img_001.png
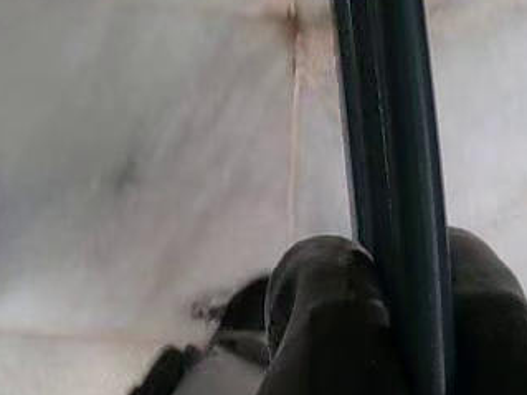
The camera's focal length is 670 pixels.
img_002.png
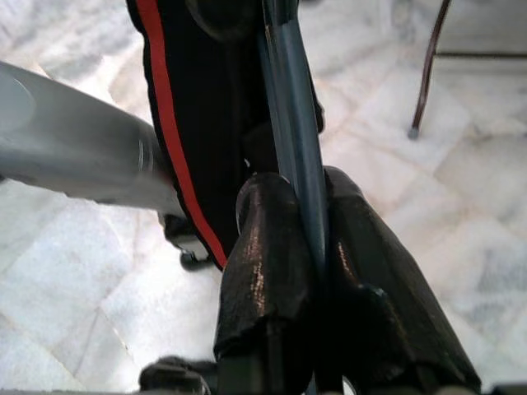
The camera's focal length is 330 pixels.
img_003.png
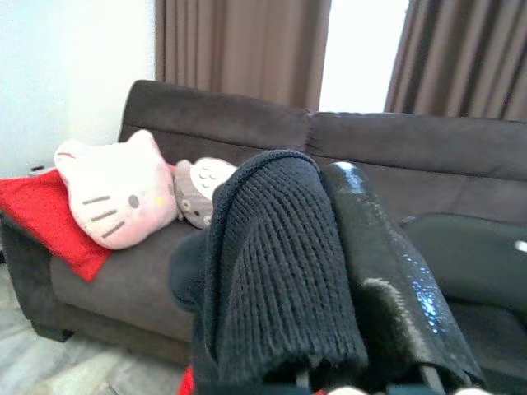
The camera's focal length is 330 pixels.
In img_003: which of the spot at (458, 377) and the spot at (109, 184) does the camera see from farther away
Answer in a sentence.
Of the spot at (458, 377) and the spot at (109, 184), the camera is farther from the spot at (109, 184).
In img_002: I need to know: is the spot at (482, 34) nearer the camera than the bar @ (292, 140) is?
No.
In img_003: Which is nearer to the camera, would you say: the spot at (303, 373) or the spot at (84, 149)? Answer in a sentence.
Looking at the spot at (303, 373) and the spot at (84, 149), what sits nearer the lens is the spot at (303, 373).
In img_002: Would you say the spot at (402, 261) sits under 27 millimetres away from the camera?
No.
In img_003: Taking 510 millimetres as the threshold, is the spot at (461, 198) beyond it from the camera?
Yes.
